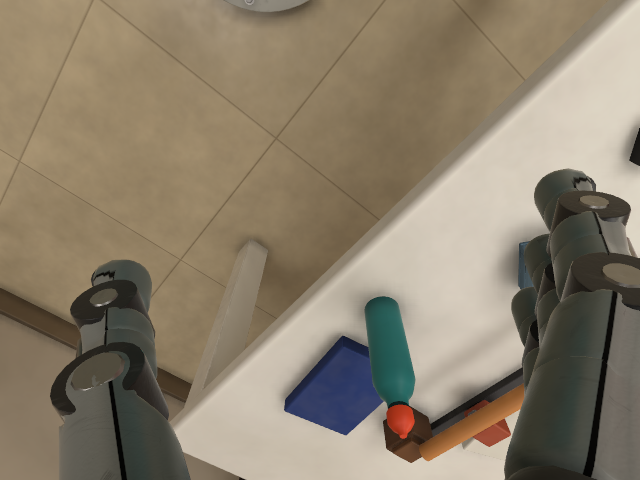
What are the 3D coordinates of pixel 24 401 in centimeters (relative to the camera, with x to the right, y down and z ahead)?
(-102.9, 56.2, 139.5)

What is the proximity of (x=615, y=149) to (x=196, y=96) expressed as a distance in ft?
3.472

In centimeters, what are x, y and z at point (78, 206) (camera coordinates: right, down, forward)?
(-83.8, -11.6, 139.1)

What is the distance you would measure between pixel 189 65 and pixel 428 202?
91.6 cm

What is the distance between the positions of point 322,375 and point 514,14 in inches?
41.41

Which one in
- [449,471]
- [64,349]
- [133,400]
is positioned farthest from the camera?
[64,349]

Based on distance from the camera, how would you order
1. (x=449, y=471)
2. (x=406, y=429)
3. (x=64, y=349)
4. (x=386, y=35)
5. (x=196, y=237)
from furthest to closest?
(x=64, y=349) > (x=196, y=237) > (x=386, y=35) > (x=449, y=471) > (x=406, y=429)

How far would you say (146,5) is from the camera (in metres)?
1.073

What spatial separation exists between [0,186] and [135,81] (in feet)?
2.092

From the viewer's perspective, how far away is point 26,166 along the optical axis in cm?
131.8

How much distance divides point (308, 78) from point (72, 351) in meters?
1.409

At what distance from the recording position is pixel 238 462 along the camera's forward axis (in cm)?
87.7

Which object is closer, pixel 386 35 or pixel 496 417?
pixel 496 417

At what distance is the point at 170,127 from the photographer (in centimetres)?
124.2

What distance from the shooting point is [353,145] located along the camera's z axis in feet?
4.138

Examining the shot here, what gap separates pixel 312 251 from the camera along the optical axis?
1.470 m

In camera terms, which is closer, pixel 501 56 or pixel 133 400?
pixel 133 400

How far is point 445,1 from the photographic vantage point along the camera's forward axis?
105.6cm

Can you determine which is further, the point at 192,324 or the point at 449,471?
the point at 192,324

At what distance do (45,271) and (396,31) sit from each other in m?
1.507

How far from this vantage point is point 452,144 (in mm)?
1254

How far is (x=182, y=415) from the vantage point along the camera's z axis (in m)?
0.820

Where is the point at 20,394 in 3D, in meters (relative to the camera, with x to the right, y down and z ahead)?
(-1.047, 0.540, 1.401)
